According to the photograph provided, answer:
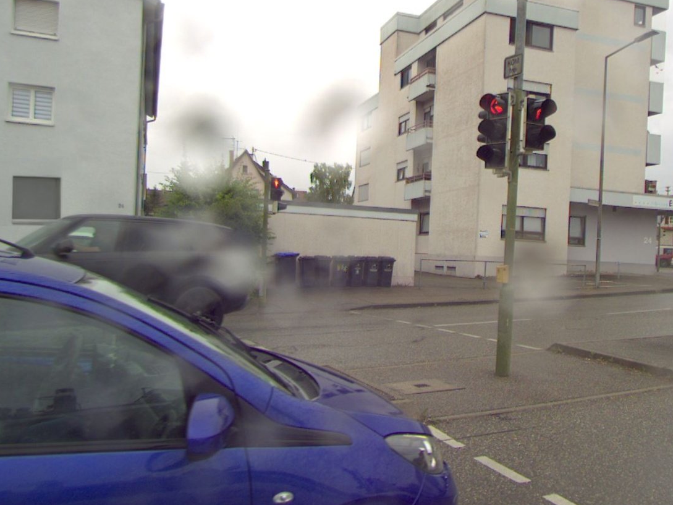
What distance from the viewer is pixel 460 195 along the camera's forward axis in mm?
29289

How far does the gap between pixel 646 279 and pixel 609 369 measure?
19.1 metres

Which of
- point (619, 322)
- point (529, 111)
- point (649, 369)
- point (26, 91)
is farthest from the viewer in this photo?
point (26, 91)

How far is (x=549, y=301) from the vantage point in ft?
52.1

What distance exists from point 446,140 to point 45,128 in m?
18.9

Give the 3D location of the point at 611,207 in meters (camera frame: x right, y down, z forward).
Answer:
(14.79, -2.30, 32.45)

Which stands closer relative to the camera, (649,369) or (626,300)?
(649,369)

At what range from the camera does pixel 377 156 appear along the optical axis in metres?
40.3

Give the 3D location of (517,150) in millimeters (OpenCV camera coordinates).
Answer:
(2013, -1096, 6731)

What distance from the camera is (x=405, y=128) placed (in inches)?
1375

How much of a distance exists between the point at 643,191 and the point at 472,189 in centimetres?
1005

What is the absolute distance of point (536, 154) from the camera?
2937 centimetres

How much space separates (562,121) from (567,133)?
0.60 m

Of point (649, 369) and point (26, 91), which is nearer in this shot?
point (649, 369)

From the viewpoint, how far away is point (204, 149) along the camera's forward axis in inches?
694

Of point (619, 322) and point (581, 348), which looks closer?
point (581, 348)

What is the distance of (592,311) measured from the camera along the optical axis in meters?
13.7

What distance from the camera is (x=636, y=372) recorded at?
706 centimetres

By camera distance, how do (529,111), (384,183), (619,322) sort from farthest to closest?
(384,183)
(619,322)
(529,111)

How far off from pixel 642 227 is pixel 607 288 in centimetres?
1535

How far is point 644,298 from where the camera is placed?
678 inches

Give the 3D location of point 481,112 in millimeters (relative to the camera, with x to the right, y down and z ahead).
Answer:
(1625, -1510, 6773)

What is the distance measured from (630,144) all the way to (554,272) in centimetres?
962
